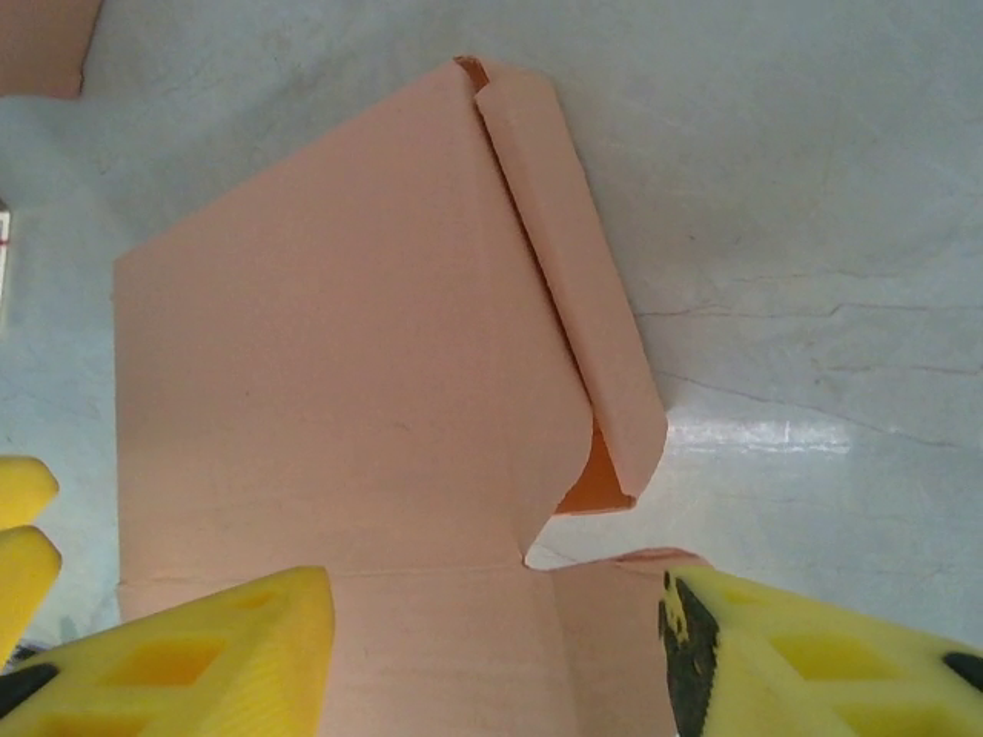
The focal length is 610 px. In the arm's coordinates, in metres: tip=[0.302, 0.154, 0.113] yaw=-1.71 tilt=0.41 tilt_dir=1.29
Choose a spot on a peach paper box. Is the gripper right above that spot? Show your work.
Peach paper box: pixel (377, 376)
Going straight down, the gripper lands at: (537, 522)
Offset right in the image ≈ -0.040 m
Offset up in the image ≈ 0.018 m
Image right, in the arm's axes = (cos(yaw), sin(yaw)) = (cos(-1.71), sin(-1.71)) = (-0.139, -0.990)
Image up, in the arm's axes = (-sin(yaw), cos(yaw)) = (0.990, -0.139)
Move = offset right × image right + offset up × image up = -0.040 × (-0.139, -0.990) + 0.018 × (0.990, -0.139) = (0.023, 0.037) m
Target = tip + move = (0.302, 0.154) + (0.023, 0.037) = (0.325, 0.191) m
Length of the move = √(0.023² + 0.037²) = 0.044 m
Lined up (within 0.02 m)? 0.044 ≥ 0.02, so no
